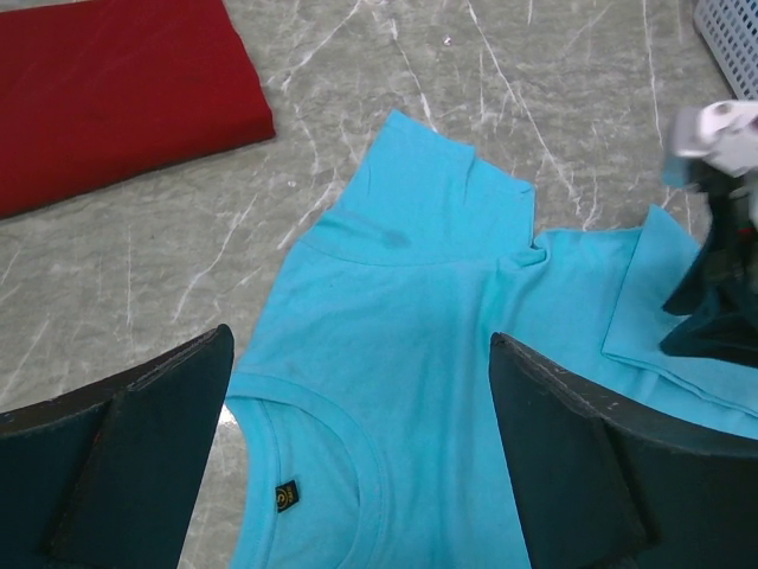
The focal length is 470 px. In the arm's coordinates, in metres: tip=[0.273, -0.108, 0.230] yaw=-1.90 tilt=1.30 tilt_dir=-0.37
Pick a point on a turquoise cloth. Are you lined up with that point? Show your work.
Turquoise cloth: pixel (359, 400)
Going straight down, the gripper lands at: (332, 428)
Error right in the picture ≈ 0.020 m
Error up in the picture ≈ 0.022 m
Picture right, in the arm's axes = (cos(yaw), sin(yaw)) = (cos(-1.90), sin(-1.90)) = (-0.323, -0.946)
Picture up, in the arm's axes = (-sin(yaw), cos(yaw)) = (0.946, -0.323)
Move = error right · picture right + error up · picture up = 0.020 · (-0.323, -0.946) + 0.022 · (0.946, -0.323) = (0.014, -0.026) m
New position = tip + move = (0.273, -0.108) + (0.014, -0.026) = (0.287, -0.134) m
Distance to move = √(0.014² + (-0.026)²) = 0.030 m
Lined up (within 0.02 m)? 0.030 ≥ 0.02, so no
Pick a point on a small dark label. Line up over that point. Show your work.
Small dark label: pixel (288, 497)
Going straight down, the gripper lands at: (332, 428)
Error right in the picture ≈ -0.028 m
Error up in the picture ≈ -0.048 m
Picture right, in the arm's axes = (cos(yaw), sin(yaw)) = (cos(-1.90), sin(-1.90)) = (-0.323, -0.946)
Picture up, in the arm's axes = (-sin(yaw), cos(yaw)) = (0.946, -0.323)
Move = error right · picture right + error up · picture up = -0.028 · (-0.323, -0.946) + (-0.048) · (0.946, -0.323) = (-0.036, 0.042) m
New position = tip + move = (0.273, -0.108) + (-0.036, 0.042) = (0.237, -0.066) m
Distance to move = √((-0.036)² + 0.042²) = 0.055 m
Lined up already (within 0.02 m)? 0.055 ≥ 0.02, so no
